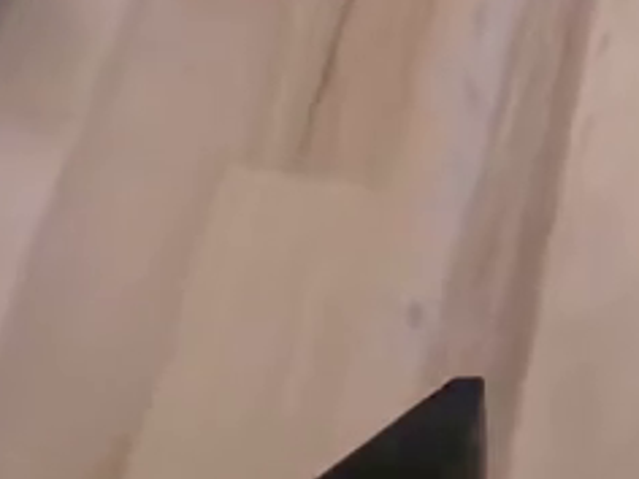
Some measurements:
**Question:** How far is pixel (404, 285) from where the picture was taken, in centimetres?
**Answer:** ~22.7 centimetres

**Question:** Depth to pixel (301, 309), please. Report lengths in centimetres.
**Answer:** ~23.3 centimetres

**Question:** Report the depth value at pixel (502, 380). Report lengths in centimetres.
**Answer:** ~21.1 centimetres

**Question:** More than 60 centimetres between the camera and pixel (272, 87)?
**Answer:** no

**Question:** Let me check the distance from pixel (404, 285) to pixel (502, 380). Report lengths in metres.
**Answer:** ~0.036 metres

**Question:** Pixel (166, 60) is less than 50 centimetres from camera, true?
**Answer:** yes

